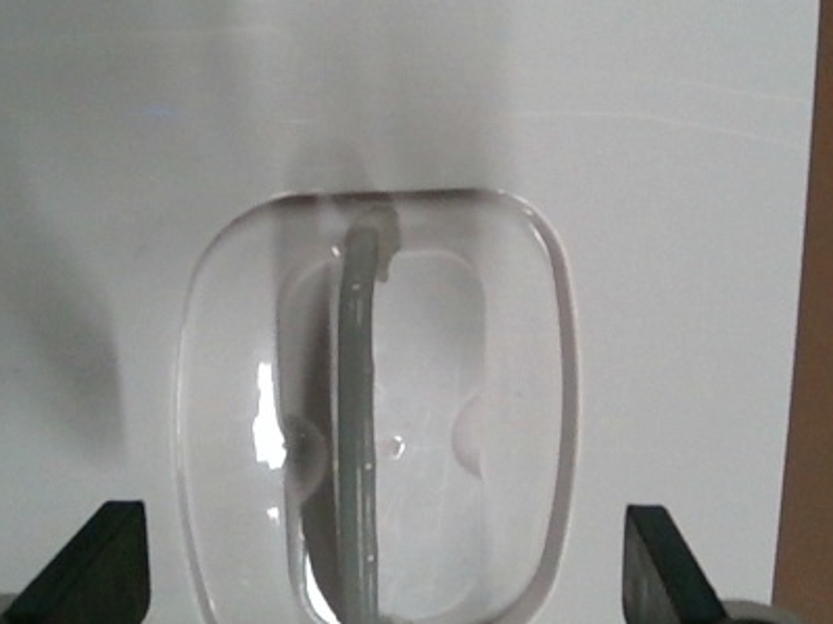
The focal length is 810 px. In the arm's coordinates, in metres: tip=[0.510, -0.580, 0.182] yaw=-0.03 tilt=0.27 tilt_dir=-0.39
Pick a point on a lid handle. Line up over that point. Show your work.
Lid handle: pixel (360, 441)
Spot straight below the gripper: (359, 474)
Offset right in the picture ≈ 0.000 m
Offset up in the picture ≈ 0.008 m
Picture right, in the arm's axes = (cos(yaw), sin(yaw)) = (cos(-0.03), sin(-0.03)) = (1.000, -0.030)
Picture up, in the arm's axes = (-sin(yaw), cos(yaw)) = (0.030, 1.000)
Move = offset right × picture right + offset up × picture up = 0.000 × (1.000, -0.030) + 0.008 × (0.030, 1.000) = (0.000, 0.008) m
New position = tip + move = (0.510, -0.580) + (0.000, 0.008) = (0.510, -0.572) m
Length of the move = √(0.000² + 0.008²) = 0.008 m
Lined up before the move (within 0.02 m)? 0.008 < 0.02, so yes
